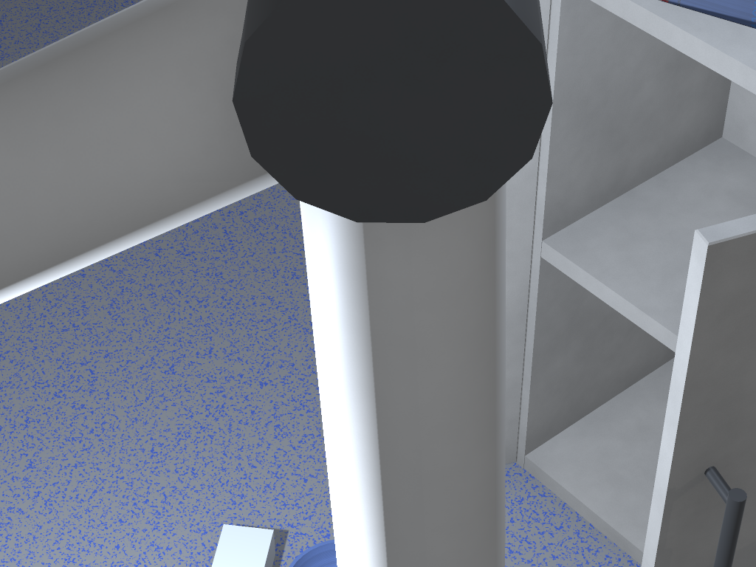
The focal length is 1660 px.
What's the depth of point column 561, row 308 in this frame? Answer: 1.32 m
How much distance separates the camera from point column 515, row 431? Answer: 1.39 m
Tell me the distance between point column 432, row 511 and point column 677, row 128. Answer: 0.63 m
How far is point column 558, row 480 from me, looking through this camera? Answer: 1.39 m
Range to point column 557, row 413? Answer: 1.41 m
What's the as-the-crow-flies distance from point column 515, row 431 to point column 561, row 308? Answer: 0.13 m
